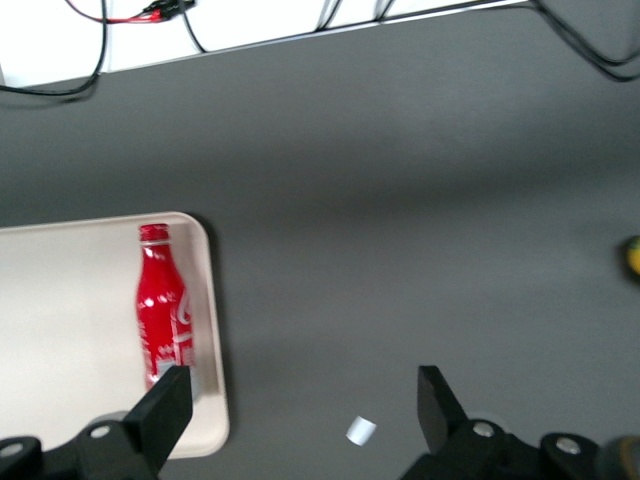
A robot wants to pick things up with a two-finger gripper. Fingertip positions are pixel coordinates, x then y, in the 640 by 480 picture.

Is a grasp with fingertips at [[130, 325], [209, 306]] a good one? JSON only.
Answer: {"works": true}

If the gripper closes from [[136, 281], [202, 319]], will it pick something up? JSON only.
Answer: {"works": true}

